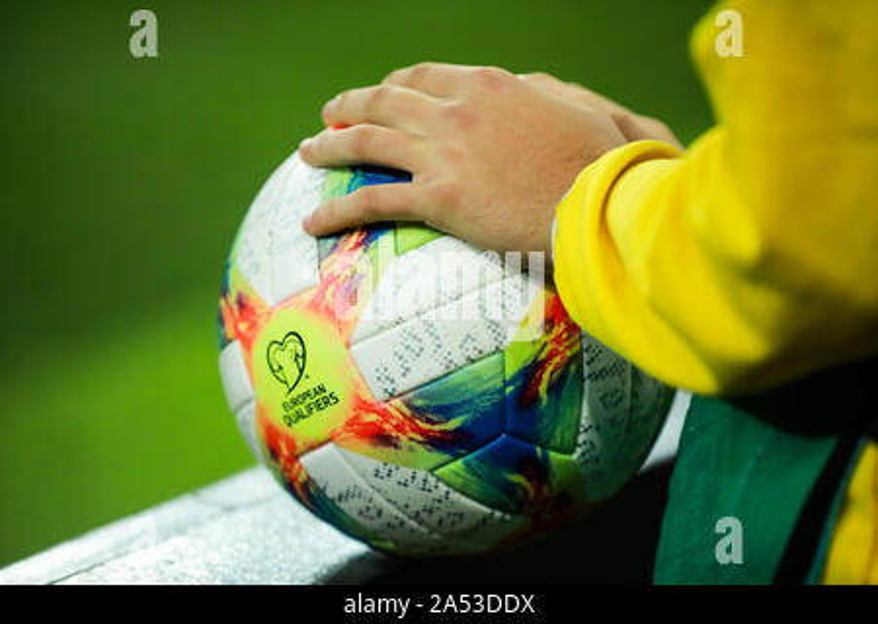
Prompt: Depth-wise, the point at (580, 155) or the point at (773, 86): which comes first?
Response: the point at (773, 86)

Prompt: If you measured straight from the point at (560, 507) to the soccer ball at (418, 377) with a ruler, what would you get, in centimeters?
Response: about 10.8 centimetres

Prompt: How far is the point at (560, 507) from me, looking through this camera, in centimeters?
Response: about 68.8 centimetres

